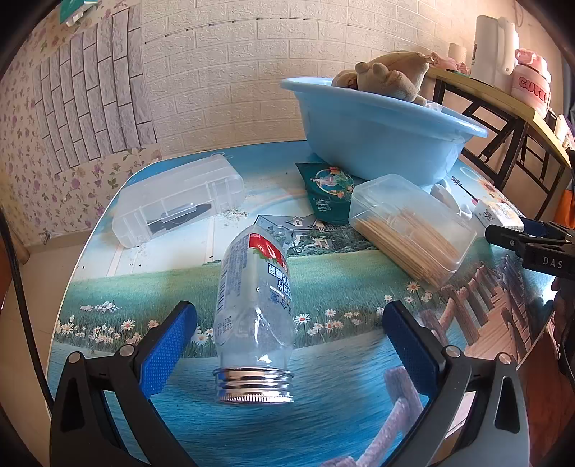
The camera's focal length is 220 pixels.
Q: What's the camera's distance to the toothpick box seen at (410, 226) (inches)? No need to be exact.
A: 5 inches.
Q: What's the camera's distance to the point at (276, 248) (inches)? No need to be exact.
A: 4 inches.
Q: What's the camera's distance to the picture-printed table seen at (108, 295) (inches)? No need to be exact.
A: 5 inches.
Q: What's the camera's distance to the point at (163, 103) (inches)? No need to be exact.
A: 22 inches.
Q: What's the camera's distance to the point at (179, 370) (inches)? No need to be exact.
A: 3 inches.
